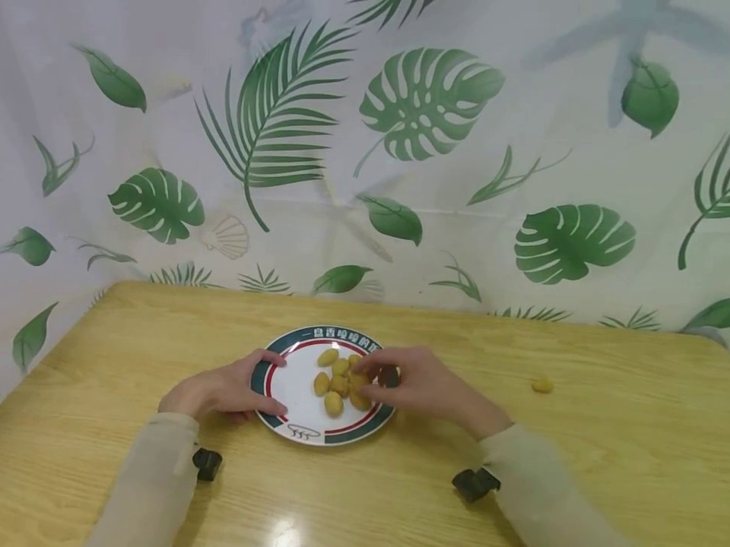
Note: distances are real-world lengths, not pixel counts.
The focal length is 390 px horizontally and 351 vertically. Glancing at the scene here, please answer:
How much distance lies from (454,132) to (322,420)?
1.358ft

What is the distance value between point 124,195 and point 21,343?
0.266 metres

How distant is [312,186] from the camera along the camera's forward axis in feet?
1.710

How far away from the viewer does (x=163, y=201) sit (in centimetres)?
56.2

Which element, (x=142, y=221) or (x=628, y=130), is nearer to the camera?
(x=628, y=130)

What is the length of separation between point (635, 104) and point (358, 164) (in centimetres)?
29.8

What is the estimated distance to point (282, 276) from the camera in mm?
651

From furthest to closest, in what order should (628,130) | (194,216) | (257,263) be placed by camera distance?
1. (257,263)
2. (194,216)
3. (628,130)

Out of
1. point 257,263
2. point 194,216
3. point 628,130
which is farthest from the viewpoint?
point 257,263

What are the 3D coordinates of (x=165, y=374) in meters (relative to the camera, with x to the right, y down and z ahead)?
(-0.284, 0.160, 0.536)

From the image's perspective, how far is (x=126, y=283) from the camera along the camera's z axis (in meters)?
0.672

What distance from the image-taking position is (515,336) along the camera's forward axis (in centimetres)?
63.7

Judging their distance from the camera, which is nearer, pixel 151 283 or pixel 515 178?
pixel 515 178

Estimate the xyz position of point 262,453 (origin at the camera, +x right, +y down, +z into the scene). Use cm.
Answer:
(-12.1, 23.5, 45.5)

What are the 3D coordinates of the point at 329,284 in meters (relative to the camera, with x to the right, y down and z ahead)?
(-0.060, 0.020, 0.651)

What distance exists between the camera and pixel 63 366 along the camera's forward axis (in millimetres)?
527

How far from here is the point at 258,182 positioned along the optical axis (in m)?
0.519

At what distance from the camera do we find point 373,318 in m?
0.643

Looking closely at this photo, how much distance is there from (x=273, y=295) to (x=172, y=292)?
0.183 meters

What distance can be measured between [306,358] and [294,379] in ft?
0.128

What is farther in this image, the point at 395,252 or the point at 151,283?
the point at 151,283

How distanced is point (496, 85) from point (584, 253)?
0.280 m

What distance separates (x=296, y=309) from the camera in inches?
25.86
